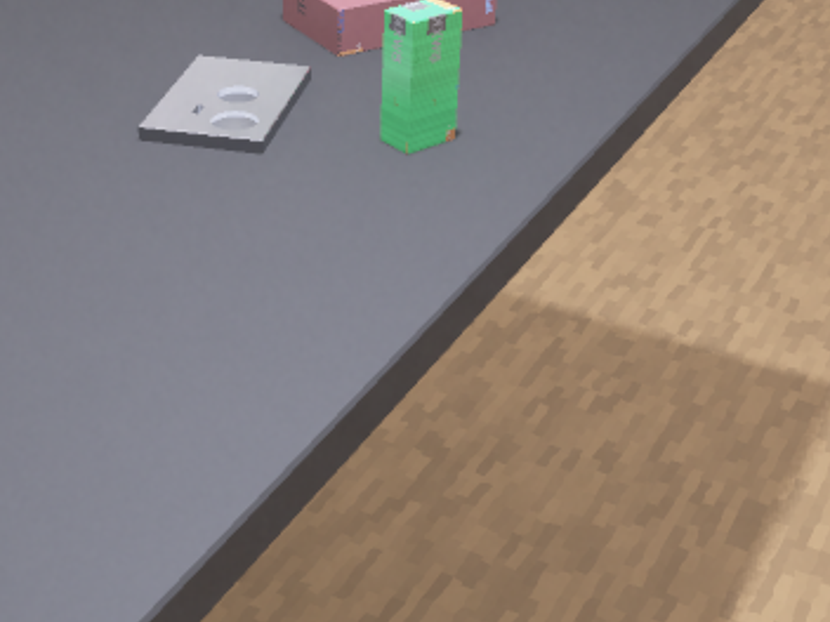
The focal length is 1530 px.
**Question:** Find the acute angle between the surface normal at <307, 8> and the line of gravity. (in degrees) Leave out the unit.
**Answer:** 89

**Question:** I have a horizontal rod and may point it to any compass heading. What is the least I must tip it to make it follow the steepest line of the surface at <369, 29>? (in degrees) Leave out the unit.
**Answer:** 90

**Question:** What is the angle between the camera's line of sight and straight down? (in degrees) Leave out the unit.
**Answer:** 59

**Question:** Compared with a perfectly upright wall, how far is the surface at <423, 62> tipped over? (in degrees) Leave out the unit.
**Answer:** 0

